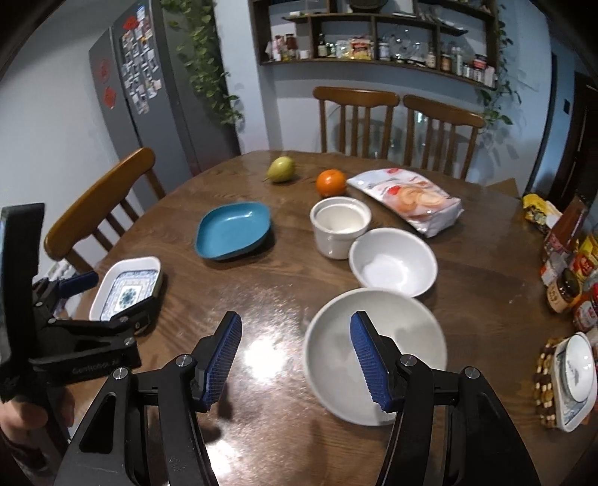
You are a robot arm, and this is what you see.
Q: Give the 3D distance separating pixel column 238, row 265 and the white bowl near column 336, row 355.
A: ~20.5 cm
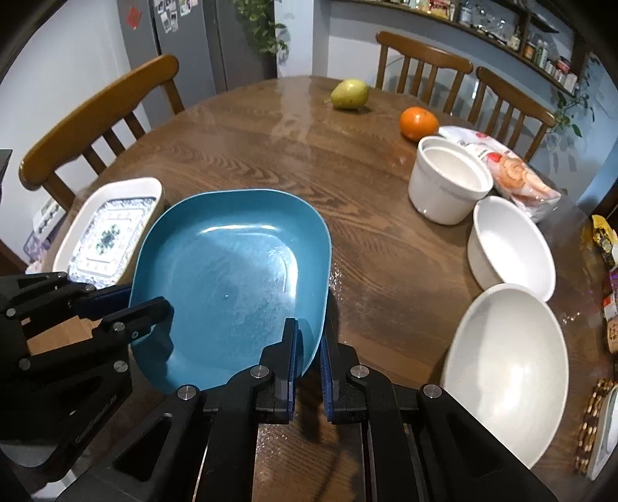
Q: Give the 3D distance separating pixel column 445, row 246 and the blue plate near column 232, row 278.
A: ~19.5 cm
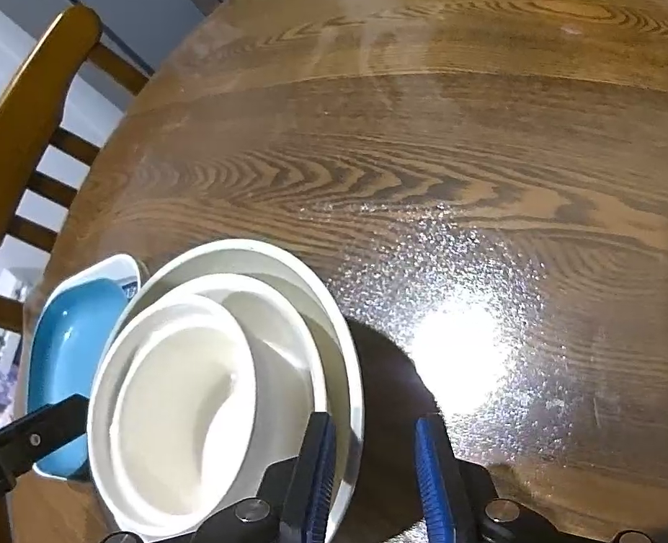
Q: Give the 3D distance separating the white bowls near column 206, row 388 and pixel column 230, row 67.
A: ~30.2 cm
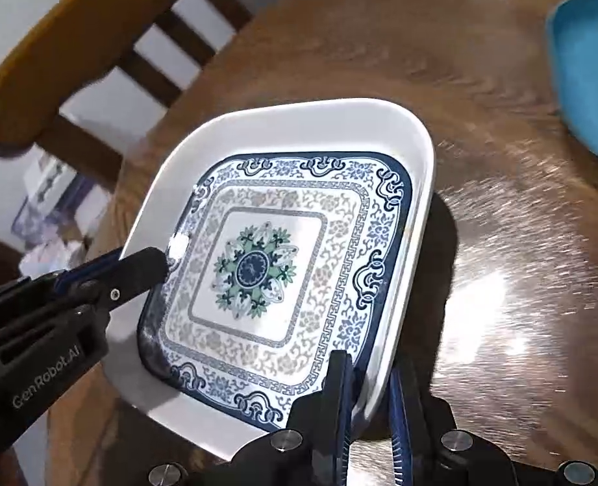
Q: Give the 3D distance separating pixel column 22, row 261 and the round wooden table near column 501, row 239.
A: ~181.6 cm
